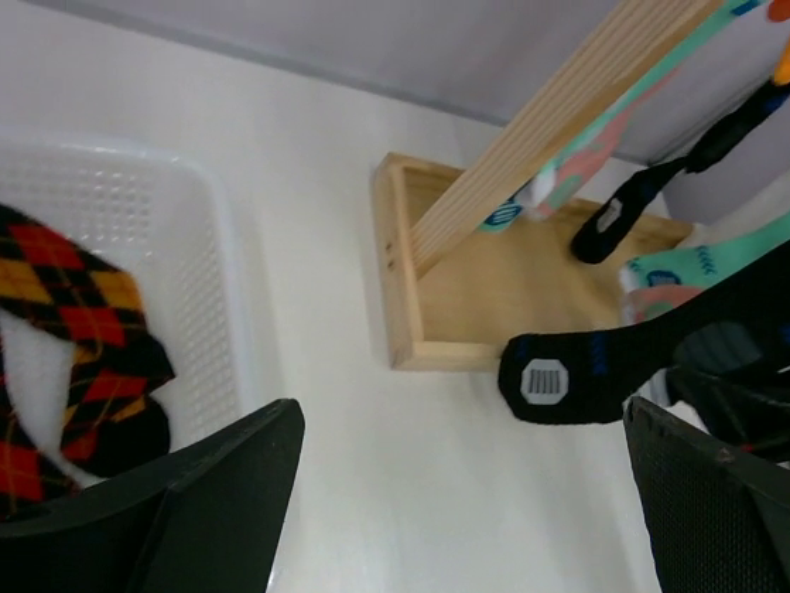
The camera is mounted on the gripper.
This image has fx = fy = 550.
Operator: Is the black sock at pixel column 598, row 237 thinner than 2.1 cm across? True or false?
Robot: false
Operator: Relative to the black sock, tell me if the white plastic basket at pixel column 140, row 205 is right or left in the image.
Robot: left
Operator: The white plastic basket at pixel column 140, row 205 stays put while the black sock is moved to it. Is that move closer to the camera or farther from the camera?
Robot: closer
